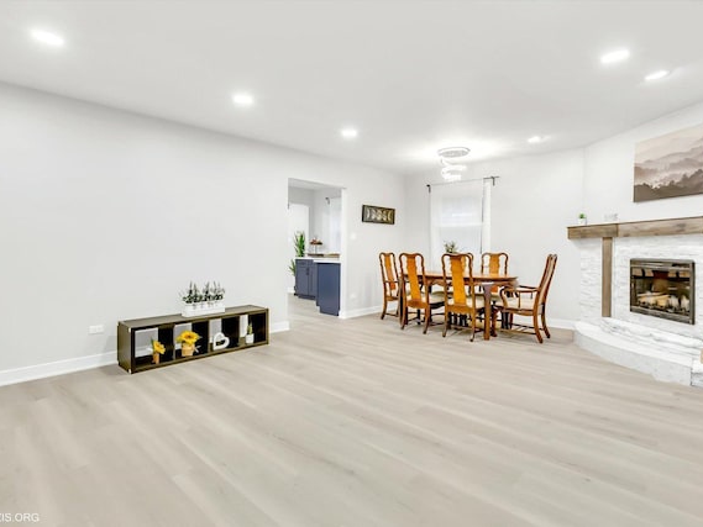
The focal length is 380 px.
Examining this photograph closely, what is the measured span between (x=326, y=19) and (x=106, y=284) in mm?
3168

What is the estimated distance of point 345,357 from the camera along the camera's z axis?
3991mm

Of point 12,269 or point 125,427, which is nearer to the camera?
point 125,427

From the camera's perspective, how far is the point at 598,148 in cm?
508

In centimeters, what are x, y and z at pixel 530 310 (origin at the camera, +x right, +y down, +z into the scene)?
(218, 57, 465)

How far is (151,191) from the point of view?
3976mm

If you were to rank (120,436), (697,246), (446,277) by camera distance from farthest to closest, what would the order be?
(446,277)
(697,246)
(120,436)

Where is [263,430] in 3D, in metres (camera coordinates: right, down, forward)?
(-0.55, 1.05, 2.36)

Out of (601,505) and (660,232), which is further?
(660,232)

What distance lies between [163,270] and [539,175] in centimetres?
538

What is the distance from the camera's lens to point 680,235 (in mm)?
3886

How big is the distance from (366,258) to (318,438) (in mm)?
4601

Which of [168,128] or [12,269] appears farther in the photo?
[168,128]

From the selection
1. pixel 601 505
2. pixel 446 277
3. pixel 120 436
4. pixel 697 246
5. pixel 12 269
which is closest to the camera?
pixel 601 505

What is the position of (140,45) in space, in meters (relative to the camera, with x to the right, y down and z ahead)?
(-1.47, -1.52, 2.59)

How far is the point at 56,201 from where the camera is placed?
3.39m

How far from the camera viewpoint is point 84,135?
11.6 ft

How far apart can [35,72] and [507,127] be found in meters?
4.61

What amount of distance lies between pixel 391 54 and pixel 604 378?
10.7ft

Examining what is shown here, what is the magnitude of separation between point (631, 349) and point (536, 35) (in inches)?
119

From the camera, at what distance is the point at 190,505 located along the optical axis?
1.65m

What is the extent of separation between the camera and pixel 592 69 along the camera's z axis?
302 centimetres

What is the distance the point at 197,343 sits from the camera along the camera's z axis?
418cm
